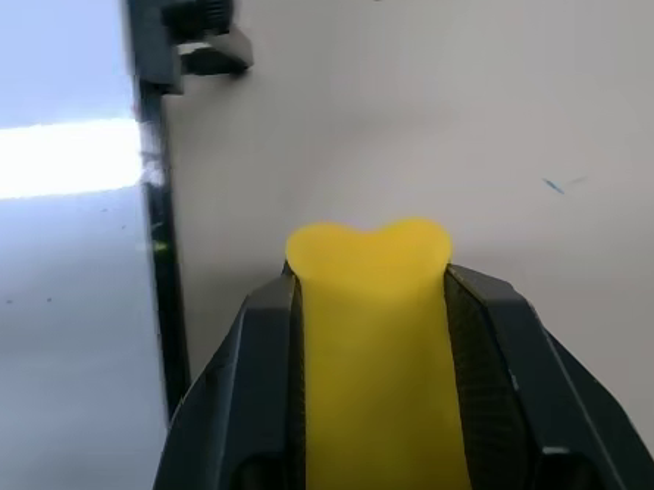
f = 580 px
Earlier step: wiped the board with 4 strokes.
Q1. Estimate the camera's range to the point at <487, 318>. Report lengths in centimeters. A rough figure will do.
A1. ~8 cm

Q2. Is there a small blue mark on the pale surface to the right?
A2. Yes, there is a small blue mark on it.

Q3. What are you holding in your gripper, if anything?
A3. A yellow object with a two-lobed end

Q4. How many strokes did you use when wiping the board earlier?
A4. 4 strokes

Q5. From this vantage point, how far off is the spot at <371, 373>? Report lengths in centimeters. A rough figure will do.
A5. ~9 cm

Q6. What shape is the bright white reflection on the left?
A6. A straight horizontal band

